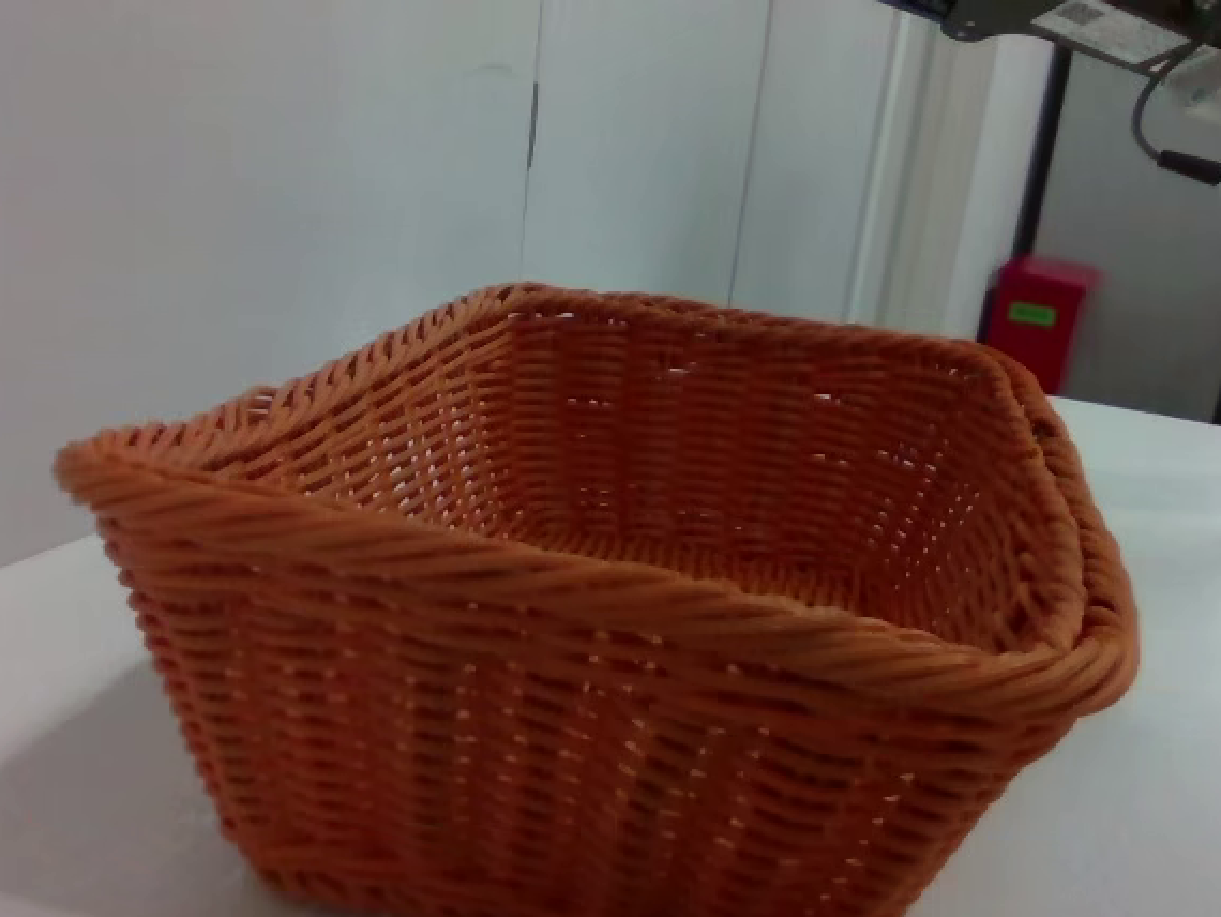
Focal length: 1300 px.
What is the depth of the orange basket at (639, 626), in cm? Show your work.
Real size ≈ 17.9 cm
Opposite edges: (126, 583), (1133, 671)
Apparent size = √((1133 − 126)² + (671 − 583)²) = 1011 px
Distance from the camera = focal length × real size ÷ apparent size = 1300 × 17.9 ÷ 1011 = 23.0 cm
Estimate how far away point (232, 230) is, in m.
0.49
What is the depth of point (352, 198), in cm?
55.7
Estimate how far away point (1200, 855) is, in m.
0.33
